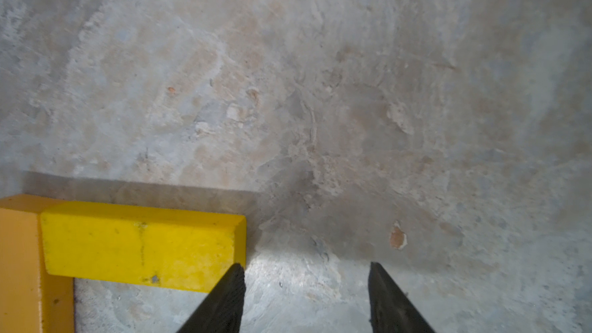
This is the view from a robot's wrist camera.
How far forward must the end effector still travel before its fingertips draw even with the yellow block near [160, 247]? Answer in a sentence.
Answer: Moving straight along its axis, the tool tip reaches the level of the yellow block near [160, 247] after 0.7 cm.
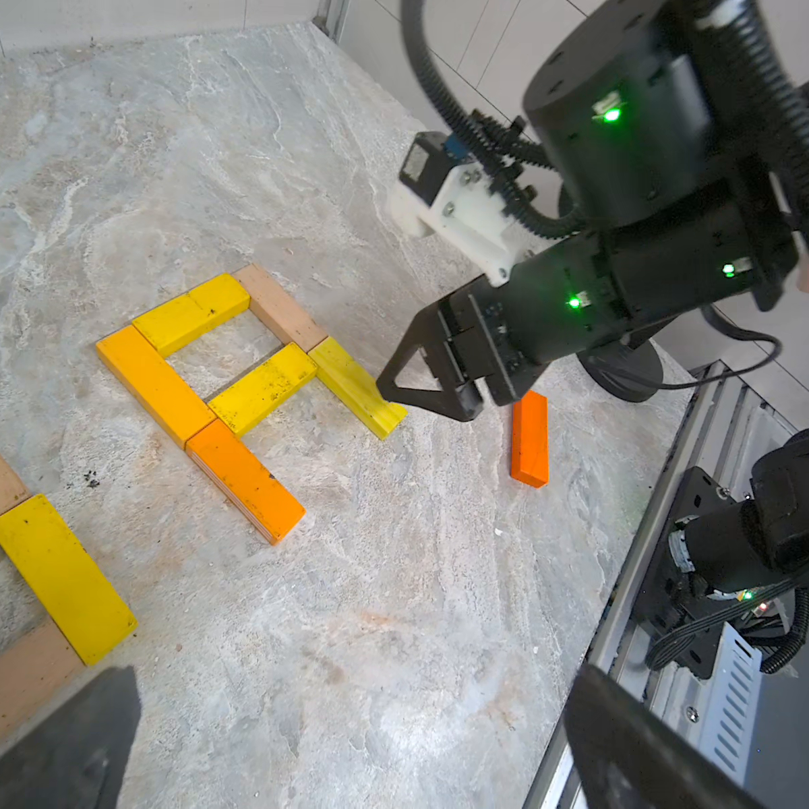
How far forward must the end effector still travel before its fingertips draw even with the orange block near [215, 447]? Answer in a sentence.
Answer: Moving straight along its axis, the tool tip reaches the level of the orange block near [215, 447] after 19.9 cm.
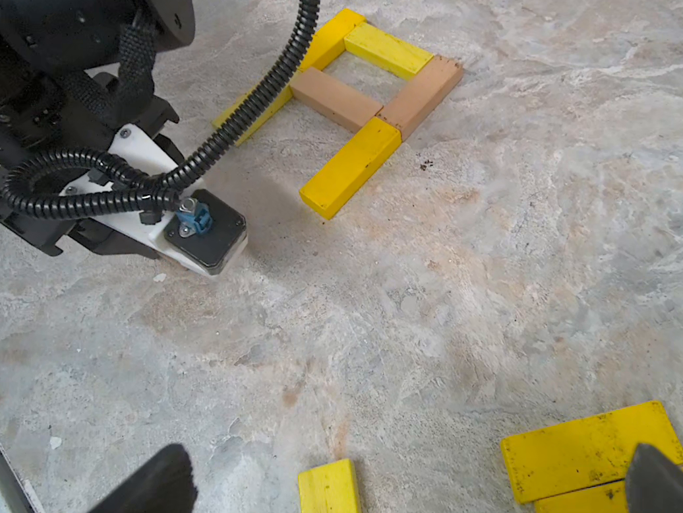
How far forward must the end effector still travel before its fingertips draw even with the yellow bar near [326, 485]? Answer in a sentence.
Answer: Moving straight along its axis, the tool tip reaches the level of the yellow bar near [326, 485] after 9.0 cm.
